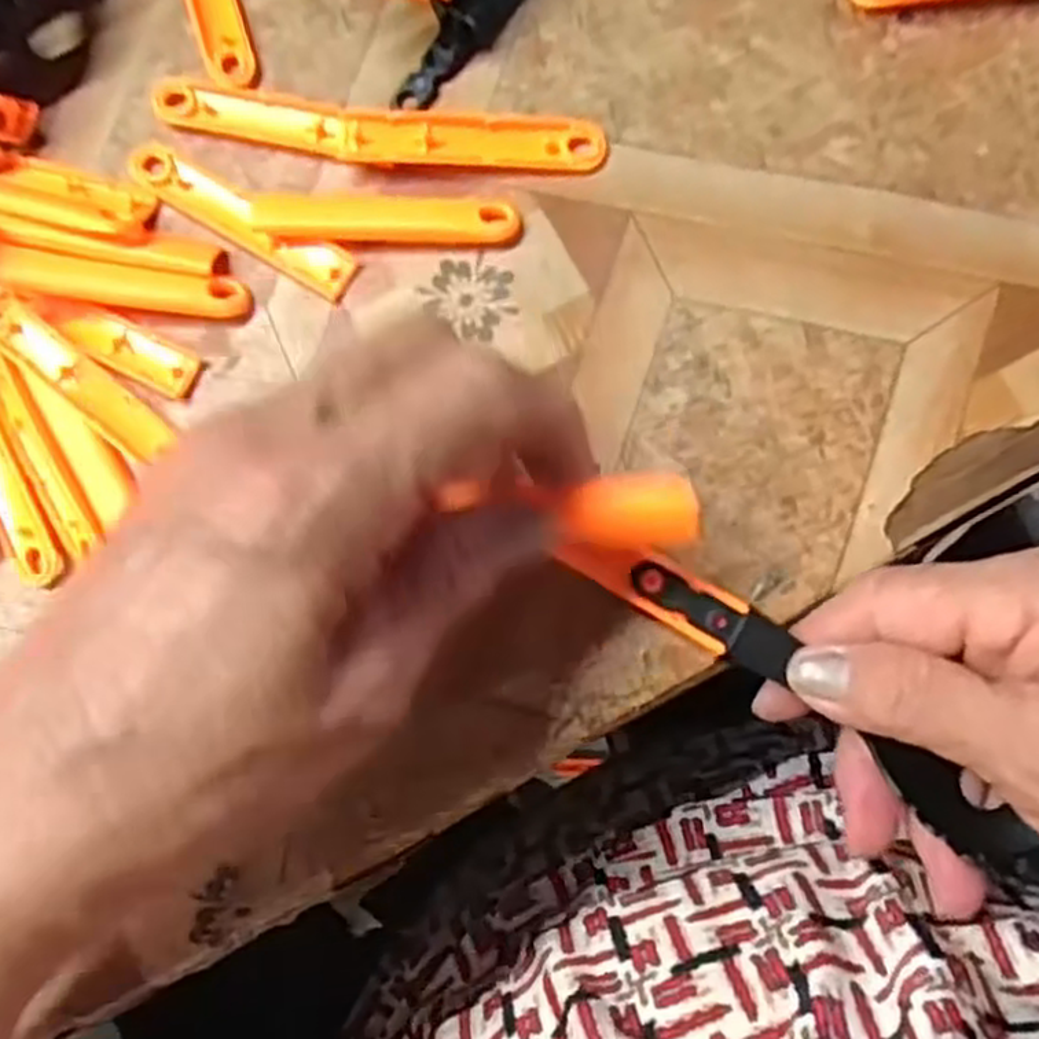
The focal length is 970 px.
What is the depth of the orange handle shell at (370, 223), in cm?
28.2
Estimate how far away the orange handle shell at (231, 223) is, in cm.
28.6
